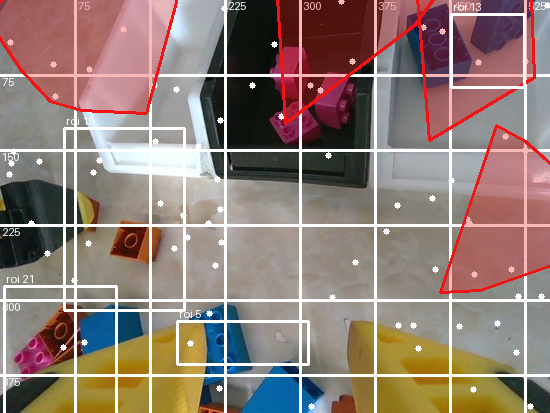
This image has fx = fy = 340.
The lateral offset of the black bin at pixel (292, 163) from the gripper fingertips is 13 mm to the right.
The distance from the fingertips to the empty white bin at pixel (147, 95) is 330 mm.
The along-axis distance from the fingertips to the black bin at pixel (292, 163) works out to 171 mm.
